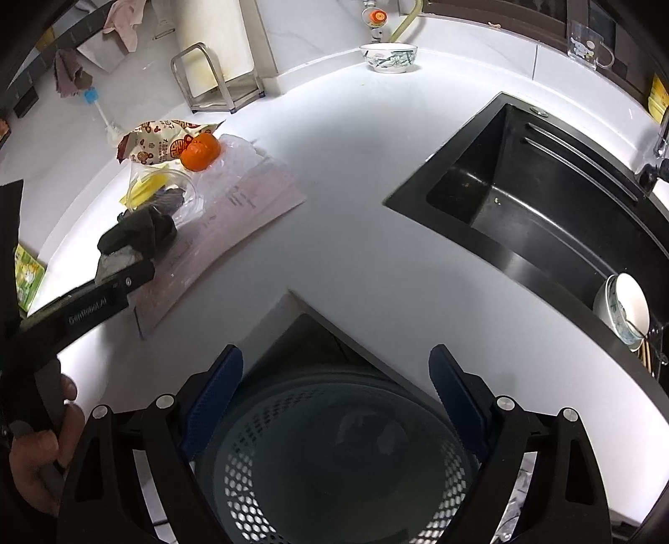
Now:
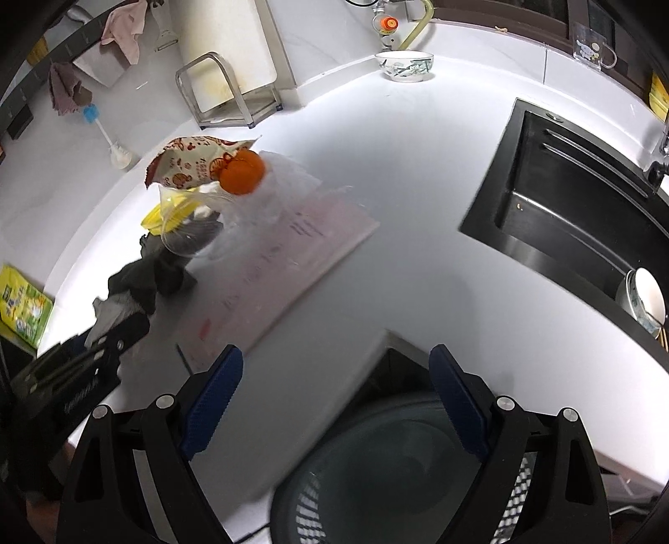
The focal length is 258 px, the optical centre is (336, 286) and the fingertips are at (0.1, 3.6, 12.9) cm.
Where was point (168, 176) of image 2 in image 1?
[134, 154]
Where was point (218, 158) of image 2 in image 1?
[179, 140]
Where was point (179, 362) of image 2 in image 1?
[133, 316]
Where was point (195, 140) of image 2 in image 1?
[161, 124]
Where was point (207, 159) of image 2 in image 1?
[169, 140]
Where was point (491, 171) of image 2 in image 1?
[440, 152]
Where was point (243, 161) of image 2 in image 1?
[200, 142]
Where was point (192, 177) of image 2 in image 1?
[153, 154]
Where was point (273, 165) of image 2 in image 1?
[227, 147]
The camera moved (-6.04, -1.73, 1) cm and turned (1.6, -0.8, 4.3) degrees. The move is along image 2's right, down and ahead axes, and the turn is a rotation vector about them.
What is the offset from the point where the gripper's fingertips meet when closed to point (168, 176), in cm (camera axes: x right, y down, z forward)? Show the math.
Same point in image 1: (134, 154)
Lens distortion: too large to triangulate
Depth: about 15.4 cm
Right of the camera: about -12.9 cm
Down from the camera: about -8.4 cm
From the fingertips = (right, down, depth) - fingertips = (-12.9, -8.4, 15.4) - (0.1, 3.6, 12.9) = (-13.0, -12.0, 2.5) cm
Between the fingers? no
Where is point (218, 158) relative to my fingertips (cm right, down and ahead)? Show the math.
Same point in image 1: (179, 140)
Lens distortion: too large to triangulate
Depth: about 18.1 cm
Right of the camera: about -9.9 cm
Down from the camera: about -10.7 cm
From the fingertips = (right, down, depth) - fingertips = (-9.9, -10.7, 18.1) - (0.1, 3.6, 12.9) = (-10.0, -14.3, 5.2) cm
Between the fingers? no
